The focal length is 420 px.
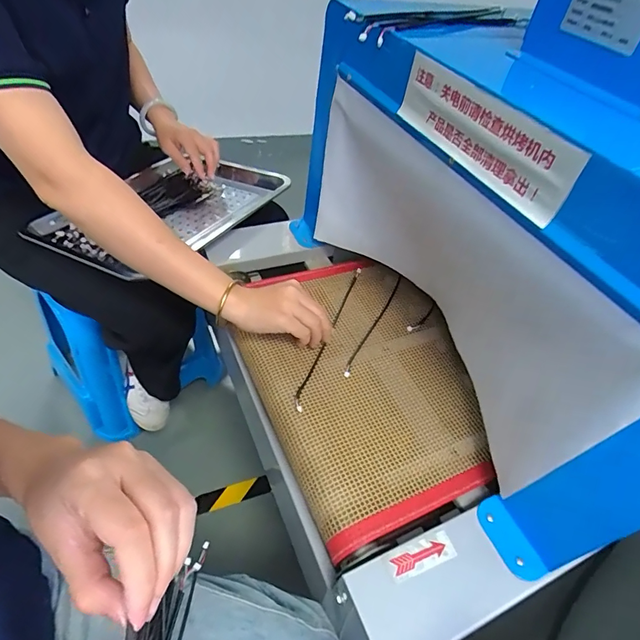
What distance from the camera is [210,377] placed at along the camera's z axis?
1.180m

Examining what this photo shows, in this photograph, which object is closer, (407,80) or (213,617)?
(213,617)

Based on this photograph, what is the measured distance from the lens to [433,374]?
0.578 m

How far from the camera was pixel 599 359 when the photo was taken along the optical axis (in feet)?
1.066

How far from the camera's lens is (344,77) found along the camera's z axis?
56.0 centimetres

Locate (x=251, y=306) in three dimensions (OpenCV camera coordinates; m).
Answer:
(-0.086, -0.017, 0.529)

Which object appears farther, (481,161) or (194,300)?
(194,300)

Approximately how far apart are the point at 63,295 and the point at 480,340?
2.135ft

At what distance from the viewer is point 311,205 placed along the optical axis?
29.32 inches

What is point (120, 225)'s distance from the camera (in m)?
0.489

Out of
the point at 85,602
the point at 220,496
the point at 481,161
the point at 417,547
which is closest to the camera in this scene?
the point at 85,602

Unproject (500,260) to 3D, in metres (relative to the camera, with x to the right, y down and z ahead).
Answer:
(0.172, -0.057, 0.406)

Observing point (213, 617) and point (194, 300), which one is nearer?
point (213, 617)

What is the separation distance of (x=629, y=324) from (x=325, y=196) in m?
0.510

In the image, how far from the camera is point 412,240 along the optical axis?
1.873ft

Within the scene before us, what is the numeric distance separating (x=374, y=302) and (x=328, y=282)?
81 millimetres

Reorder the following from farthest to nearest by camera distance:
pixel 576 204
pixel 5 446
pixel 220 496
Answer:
pixel 220 496, pixel 576 204, pixel 5 446

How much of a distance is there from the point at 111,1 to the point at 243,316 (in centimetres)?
61.3

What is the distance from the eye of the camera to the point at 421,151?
0.441 metres

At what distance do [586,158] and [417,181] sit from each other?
206mm

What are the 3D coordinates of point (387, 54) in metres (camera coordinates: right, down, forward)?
(0.074, -0.293, 0.468)

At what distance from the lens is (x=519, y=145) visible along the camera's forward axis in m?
0.342

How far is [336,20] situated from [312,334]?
1.317 feet
